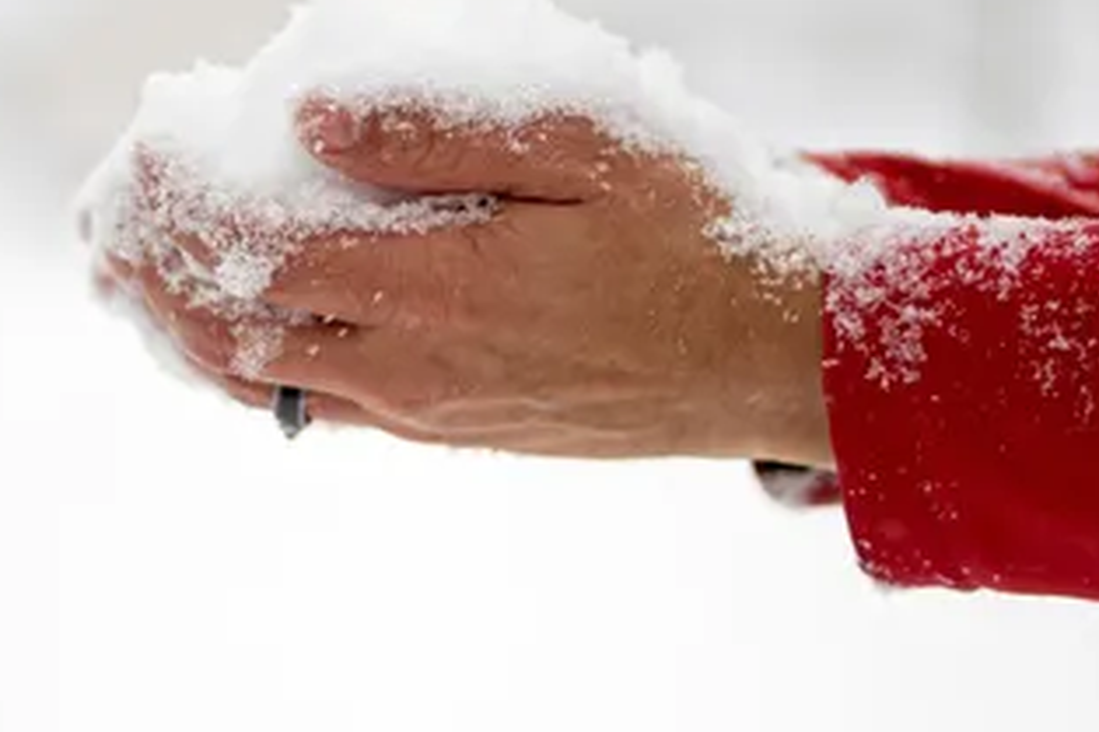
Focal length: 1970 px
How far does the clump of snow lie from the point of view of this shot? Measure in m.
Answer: 0.448 m
